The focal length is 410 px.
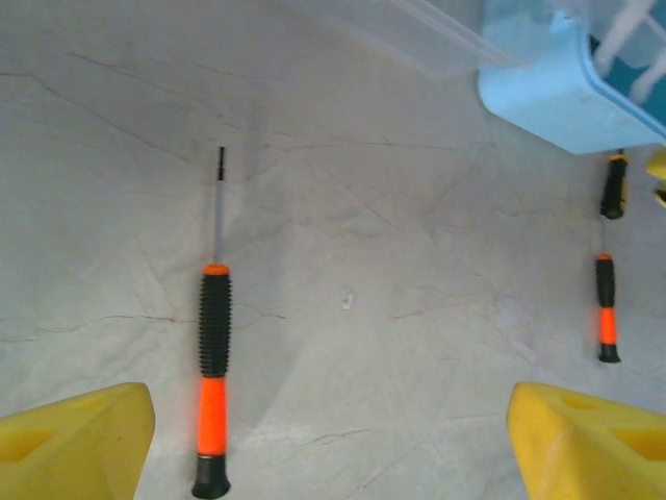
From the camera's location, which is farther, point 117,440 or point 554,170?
point 554,170

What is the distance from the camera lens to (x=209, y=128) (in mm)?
177

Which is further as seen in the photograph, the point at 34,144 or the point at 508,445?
the point at 508,445

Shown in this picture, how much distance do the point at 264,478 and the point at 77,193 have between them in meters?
0.148

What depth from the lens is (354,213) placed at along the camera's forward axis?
0.219 meters

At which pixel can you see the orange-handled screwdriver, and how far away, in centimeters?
(213, 375), 16.7 centimeters

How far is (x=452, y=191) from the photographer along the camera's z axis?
0.260 metres

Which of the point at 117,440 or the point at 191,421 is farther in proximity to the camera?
the point at 191,421

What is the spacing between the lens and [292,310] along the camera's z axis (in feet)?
0.651

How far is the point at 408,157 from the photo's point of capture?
0.786ft

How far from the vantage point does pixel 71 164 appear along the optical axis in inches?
5.88

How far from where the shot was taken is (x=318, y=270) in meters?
0.206

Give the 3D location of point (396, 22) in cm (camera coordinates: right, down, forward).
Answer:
(3.6, -11.8, 20.8)

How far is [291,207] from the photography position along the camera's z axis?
198mm

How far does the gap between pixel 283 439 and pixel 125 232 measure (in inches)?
4.68

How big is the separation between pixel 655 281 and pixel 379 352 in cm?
38.0

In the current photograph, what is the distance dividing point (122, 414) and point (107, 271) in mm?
90

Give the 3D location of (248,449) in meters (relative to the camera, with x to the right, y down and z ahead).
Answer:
(-0.036, 0.090, 0.185)
